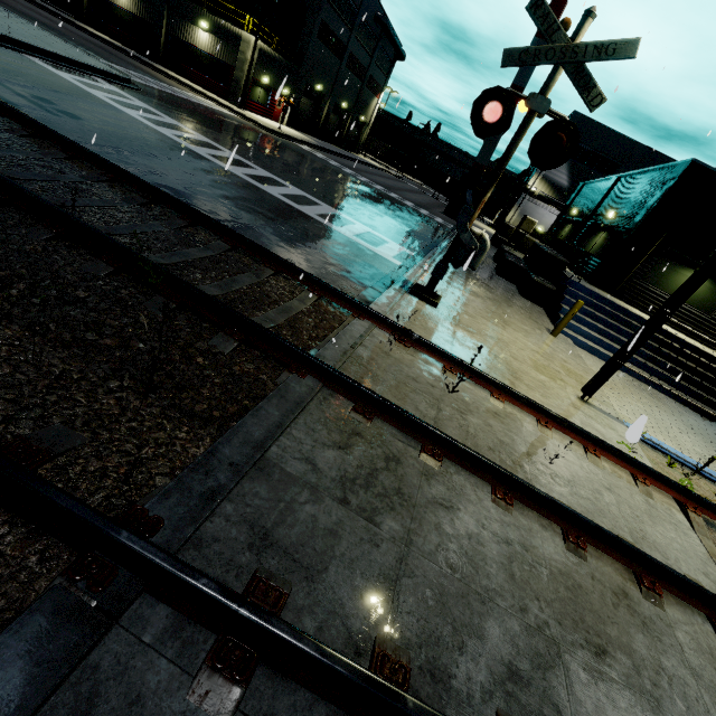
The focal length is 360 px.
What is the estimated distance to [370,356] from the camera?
15.6 feet

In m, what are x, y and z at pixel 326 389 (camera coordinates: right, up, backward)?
(-0.33, -0.33, -3.75)

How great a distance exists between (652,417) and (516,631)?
8.49 meters

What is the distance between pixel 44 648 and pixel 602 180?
97.1 ft

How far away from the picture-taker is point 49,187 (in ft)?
16.2

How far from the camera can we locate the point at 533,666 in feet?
7.60

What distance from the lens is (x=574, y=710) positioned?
7.23ft

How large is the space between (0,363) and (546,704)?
4.25 meters

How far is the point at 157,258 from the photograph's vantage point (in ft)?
14.8

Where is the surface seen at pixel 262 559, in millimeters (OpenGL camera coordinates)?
(-570, -1203, -2133)

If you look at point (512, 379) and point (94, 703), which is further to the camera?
point (512, 379)

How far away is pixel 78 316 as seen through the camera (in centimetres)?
325

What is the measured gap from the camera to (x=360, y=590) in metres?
2.24

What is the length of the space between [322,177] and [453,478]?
19.3m

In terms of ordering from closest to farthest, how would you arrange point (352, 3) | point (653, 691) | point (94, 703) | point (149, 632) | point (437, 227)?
1. point (94, 703)
2. point (149, 632)
3. point (653, 691)
4. point (437, 227)
5. point (352, 3)

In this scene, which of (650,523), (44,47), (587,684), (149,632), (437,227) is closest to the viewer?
(149,632)

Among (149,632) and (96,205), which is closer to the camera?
(149,632)

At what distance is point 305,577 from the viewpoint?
2.16 metres

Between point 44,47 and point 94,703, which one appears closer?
point 94,703

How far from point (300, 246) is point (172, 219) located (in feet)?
9.61

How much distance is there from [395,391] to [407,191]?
40730 mm

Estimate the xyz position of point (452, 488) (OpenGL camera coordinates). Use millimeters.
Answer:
(887, -1222, -3357)

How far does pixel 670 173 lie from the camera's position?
559 inches
